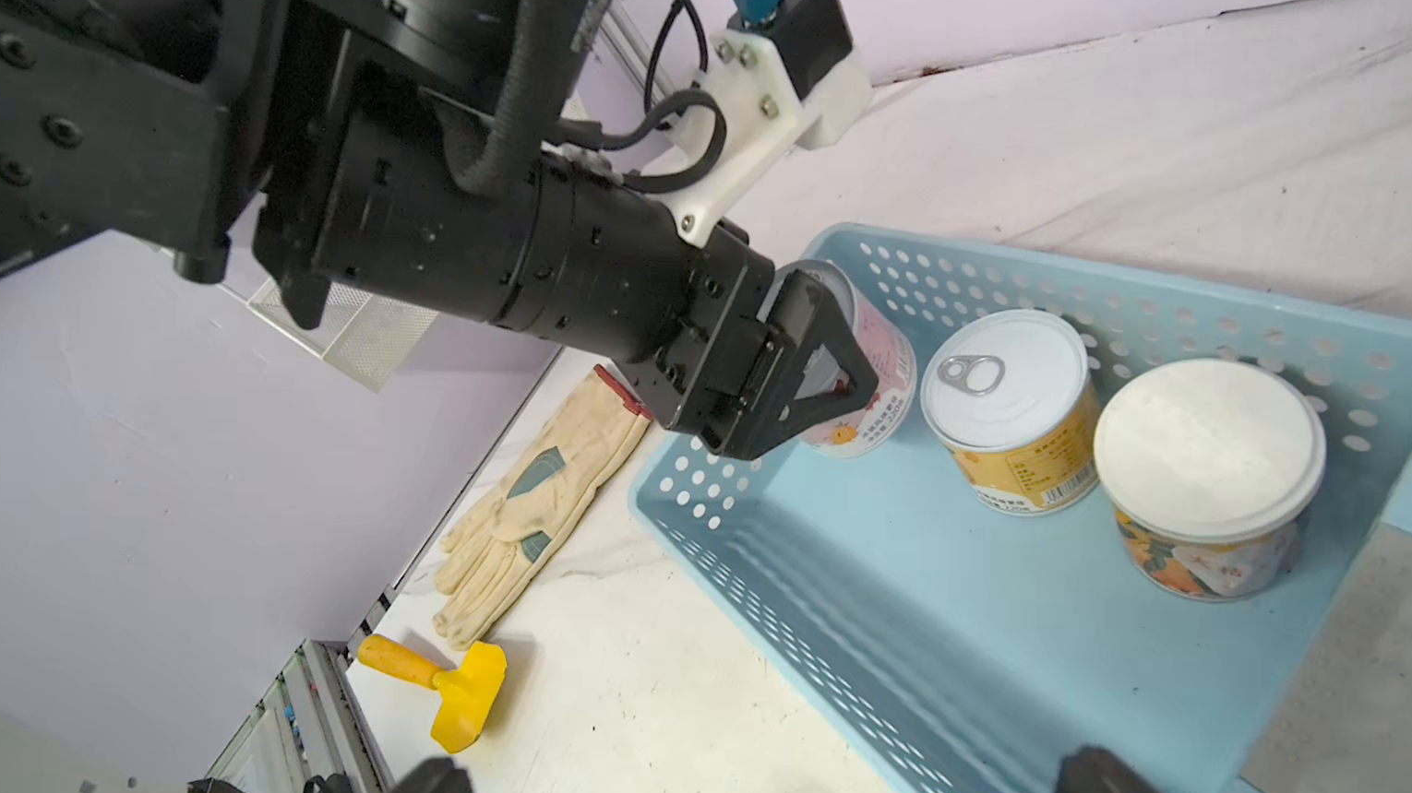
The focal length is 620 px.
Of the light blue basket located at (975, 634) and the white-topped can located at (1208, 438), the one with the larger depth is the light blue basket.
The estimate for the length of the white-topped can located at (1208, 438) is 8.9 cm.
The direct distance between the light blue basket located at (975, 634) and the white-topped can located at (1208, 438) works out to 13.3 cm.
